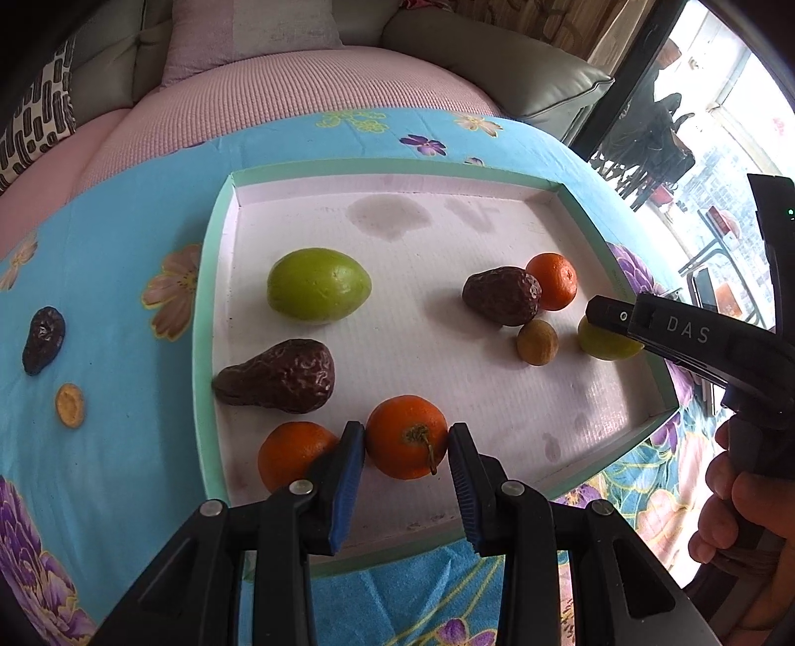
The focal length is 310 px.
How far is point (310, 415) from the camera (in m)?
0.140
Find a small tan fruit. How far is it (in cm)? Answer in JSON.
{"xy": [536, 342], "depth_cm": 16.2}
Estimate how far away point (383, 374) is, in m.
0.156
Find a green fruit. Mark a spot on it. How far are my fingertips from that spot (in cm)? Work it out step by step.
Where the fingertips would meet: at (402, 429), depth ≈ 13.1 cm
Green fruit: at (316, 285), depth ≈ 13.2 cm
Forward = object depth - fingertip depth = 13.2 - 13.1 = 0.1 cm
Right of the fingertips ≈ -3.9 cm
Down from the fingertips ≈ -6.4 cm
Distance = √(forward² + right² + down²) = √(0.1² + (-3.9)² + (-6.4)²) = 7.5 cm
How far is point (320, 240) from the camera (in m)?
0.184
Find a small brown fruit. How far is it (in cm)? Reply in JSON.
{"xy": [506, 294], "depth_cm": 16.0}
